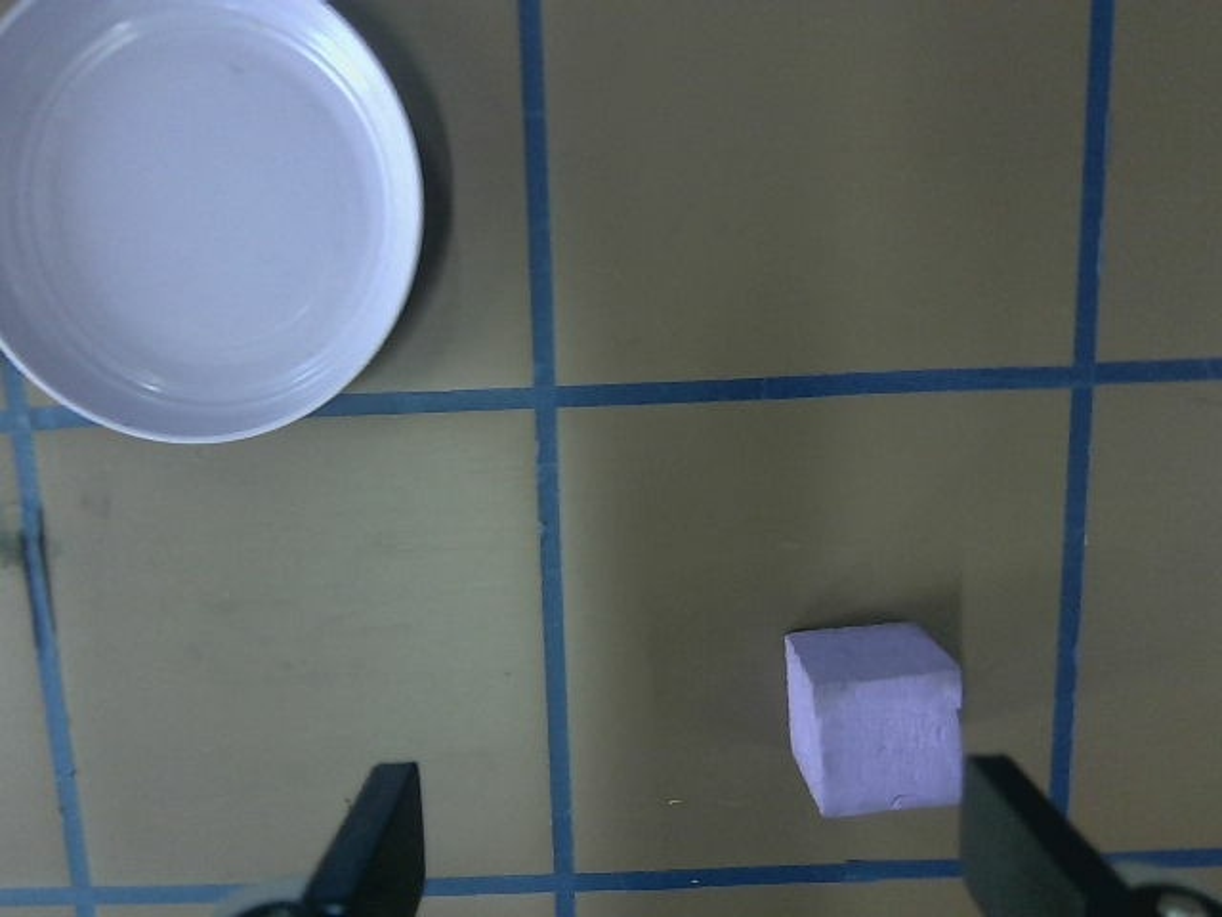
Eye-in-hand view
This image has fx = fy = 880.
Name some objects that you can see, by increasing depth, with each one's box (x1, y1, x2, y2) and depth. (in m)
- pink cube: [785, 623, 962, 818]; 0.356 m
- white plate: [0, 0, 422, 441]; 0.384 m

